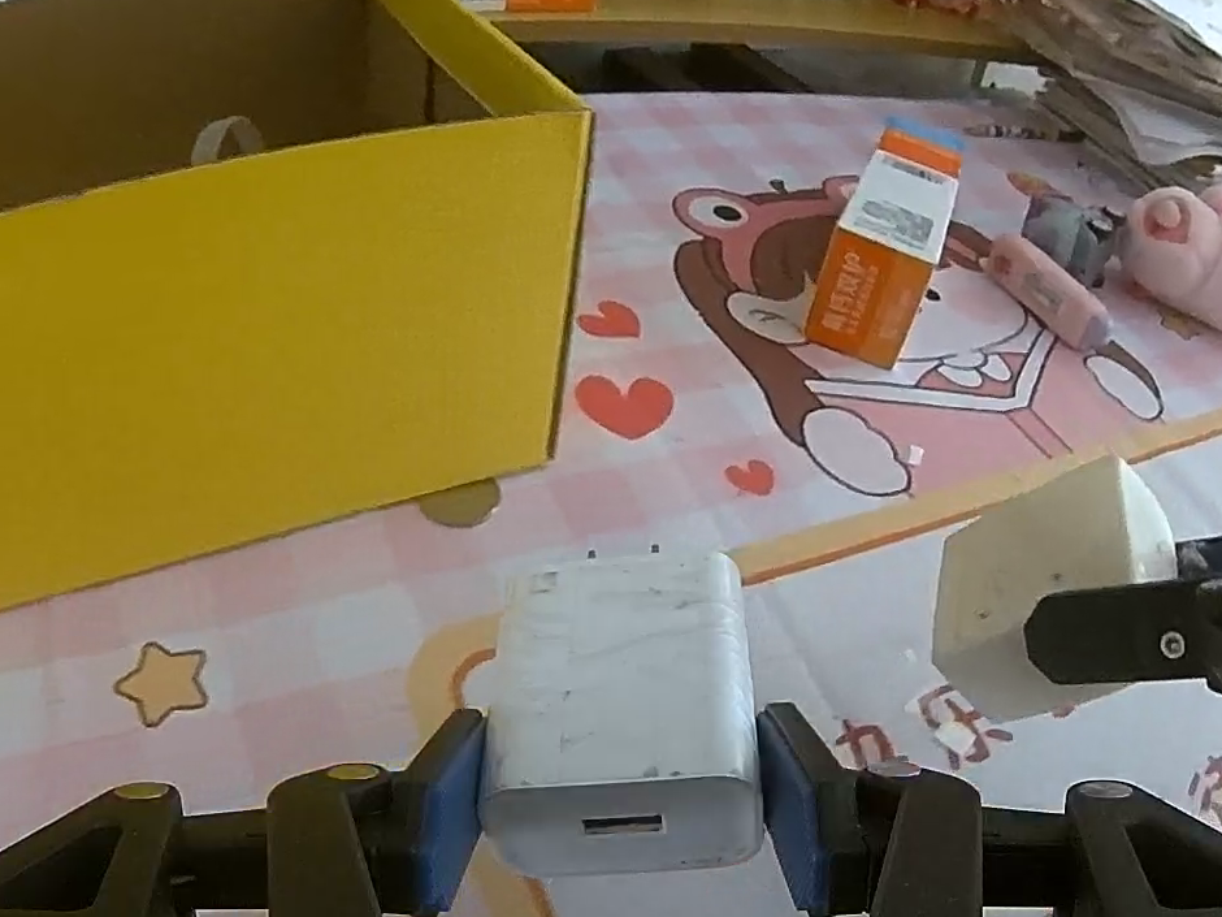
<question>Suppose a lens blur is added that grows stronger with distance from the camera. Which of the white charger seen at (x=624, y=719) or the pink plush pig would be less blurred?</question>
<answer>the white charger</answer>
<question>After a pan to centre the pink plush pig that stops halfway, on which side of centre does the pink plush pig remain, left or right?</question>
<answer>right</answer>
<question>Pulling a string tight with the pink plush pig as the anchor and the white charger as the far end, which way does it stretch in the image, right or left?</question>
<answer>left</answer>
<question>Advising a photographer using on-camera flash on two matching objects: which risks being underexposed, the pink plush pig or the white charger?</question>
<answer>the pink plush pig</answer>
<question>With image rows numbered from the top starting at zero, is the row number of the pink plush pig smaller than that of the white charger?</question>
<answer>yes</answer>
